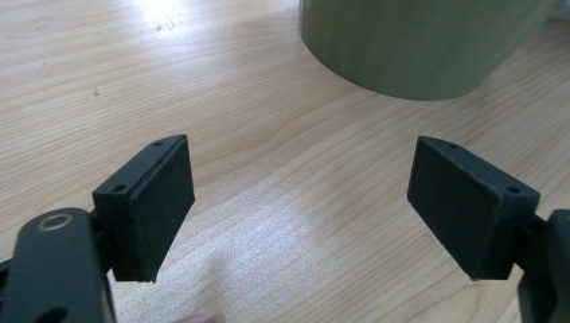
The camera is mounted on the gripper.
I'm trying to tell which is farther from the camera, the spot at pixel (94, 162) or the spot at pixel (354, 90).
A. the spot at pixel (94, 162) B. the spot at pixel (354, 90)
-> B
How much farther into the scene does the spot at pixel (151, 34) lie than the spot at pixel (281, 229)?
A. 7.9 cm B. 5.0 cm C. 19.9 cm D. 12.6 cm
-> A
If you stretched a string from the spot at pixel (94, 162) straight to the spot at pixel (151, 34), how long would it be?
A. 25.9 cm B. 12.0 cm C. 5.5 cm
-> B
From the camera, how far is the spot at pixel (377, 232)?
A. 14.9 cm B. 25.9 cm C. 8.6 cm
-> A
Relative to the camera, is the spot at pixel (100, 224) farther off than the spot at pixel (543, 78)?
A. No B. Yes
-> A
